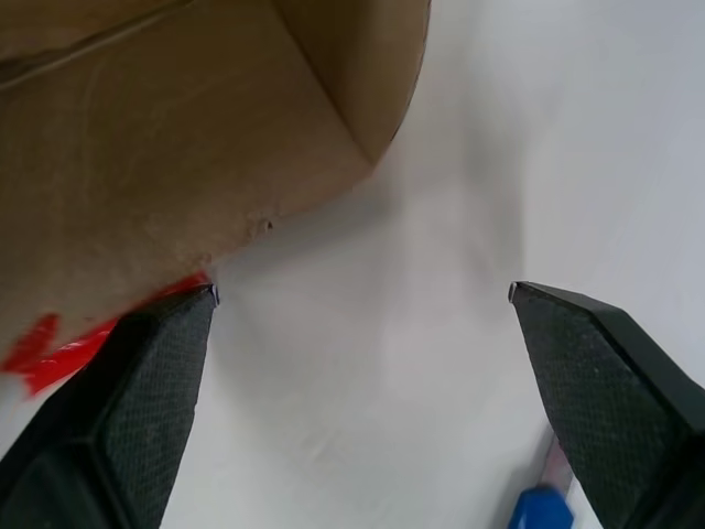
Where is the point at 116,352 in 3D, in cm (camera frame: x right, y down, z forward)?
(-3.5, 1.4, 6.6)

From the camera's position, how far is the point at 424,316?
4.44 inches

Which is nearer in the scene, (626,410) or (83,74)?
(626,410)

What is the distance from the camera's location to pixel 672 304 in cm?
11.5

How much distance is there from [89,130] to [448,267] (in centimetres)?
9.8

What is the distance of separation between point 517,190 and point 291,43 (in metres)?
0.073

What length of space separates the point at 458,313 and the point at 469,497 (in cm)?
4.7

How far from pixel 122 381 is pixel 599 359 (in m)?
0.072

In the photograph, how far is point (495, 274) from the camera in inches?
4.48

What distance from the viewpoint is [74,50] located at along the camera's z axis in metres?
0.113

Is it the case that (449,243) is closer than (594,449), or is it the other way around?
(594,449)

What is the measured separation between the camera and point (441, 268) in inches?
4.49

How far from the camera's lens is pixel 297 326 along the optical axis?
10.8cm

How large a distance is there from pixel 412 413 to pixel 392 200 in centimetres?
5.5

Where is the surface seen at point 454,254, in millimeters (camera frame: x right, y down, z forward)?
(28, -3, 114)

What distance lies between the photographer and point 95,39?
114 mm

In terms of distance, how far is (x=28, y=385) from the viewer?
9.3 cm

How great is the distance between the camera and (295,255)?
109mm

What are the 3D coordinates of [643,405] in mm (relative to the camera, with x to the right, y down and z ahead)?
(42, 20, 60)

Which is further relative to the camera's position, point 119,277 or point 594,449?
point 119,277

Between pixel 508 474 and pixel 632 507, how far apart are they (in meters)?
0.054
